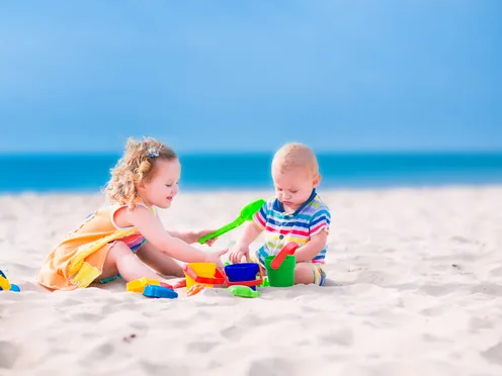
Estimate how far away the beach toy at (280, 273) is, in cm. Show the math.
Opposite edges: (287, 255), (287, 287)
Real size ≈ 17.0 cm
Apparent size = 287 - 255 = 32 px
Focal length ≈ 620 px
Distance = focal length * real size / apparent size = 620 * 17.0 / 32 = 329.4 cm
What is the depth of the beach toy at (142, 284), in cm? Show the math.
Opposite edges: (126, 289), (158, 280)
Real size ≈ 17.1 cm
Apparent size = sqrt((158 - 126)^2 + (289 - 280)^2) = 33 px
Distance = focal length * real size / apparent size = 620 * 17.1 / 33 = 321.3 cm
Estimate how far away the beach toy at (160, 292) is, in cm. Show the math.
Opposite edges: (142, 292), (178, 294)
Real size ≈ 17.3 cm
Apparent size = sqrt((178 - 142)^2 + (294 - 292)^2) = 36 px
Distance = focal length * real size / apparent size = 620 * 17.3 / 36 = 297.9 cm
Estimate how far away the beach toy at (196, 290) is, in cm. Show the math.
Opposite edges: (187, 295), (205, 285)
Real size ≈ 10.2 cm
Apparent size = sqrt((205 - 187)^2 + (295 - 285)^2) = 21 px
Distance = focal length * real size / apparent size = 620 * 10.2 / 21 = 301.1 cm
